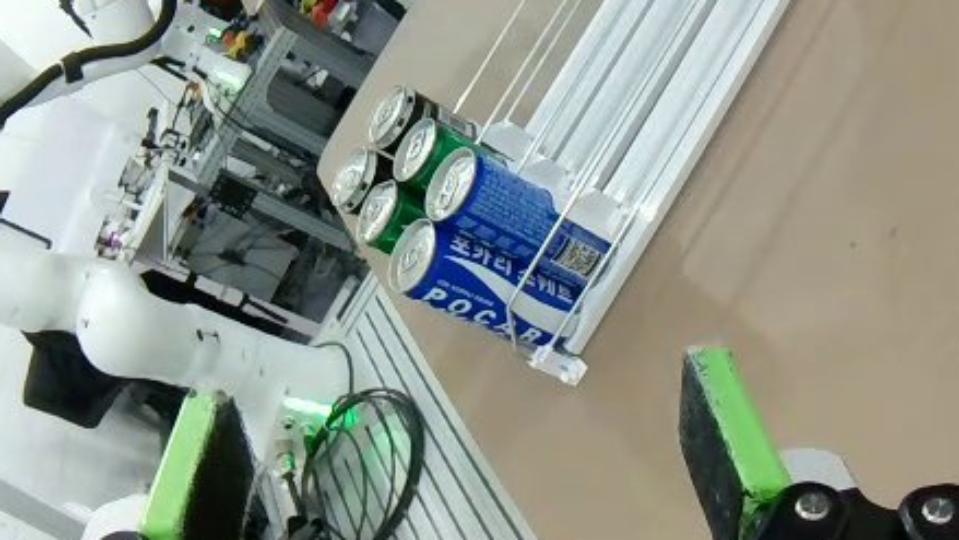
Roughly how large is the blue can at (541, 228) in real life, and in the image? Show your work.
Physical size: about 13.0 cm
Opposite edges: (434, 175), (600, 258)
Apparent size = sqrt((600 - 434)^2 + (258 - 175)^2) = 186 px
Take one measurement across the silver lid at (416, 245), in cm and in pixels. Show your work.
Physical size: about 4.7 cm
Opposite edges: (399, 288), (427, 222)
Apparent size = sqrt((427 - 399)^2 + (288 - 222)^2) = 72 px
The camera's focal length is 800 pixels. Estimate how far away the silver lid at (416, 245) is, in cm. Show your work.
Depth = focal length * physical size / apparent size = 800 * 4.7 / 72 = 52.2 cm
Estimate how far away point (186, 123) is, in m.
2.958
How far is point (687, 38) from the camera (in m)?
0.617
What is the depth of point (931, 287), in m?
0.377
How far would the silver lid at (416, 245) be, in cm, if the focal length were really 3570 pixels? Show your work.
Depth = focal length * physical size / apparent size = 3570 * 4.7 / 72 = 233.0 cm
